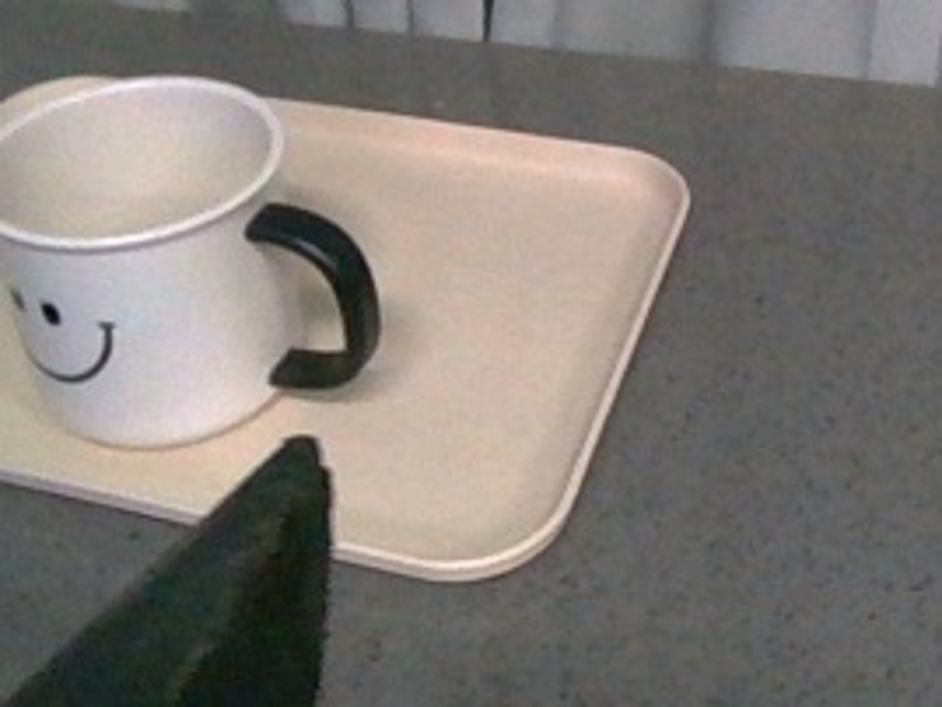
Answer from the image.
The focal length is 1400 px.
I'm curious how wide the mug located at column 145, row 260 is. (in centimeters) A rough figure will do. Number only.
9

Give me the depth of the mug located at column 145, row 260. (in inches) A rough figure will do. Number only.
15

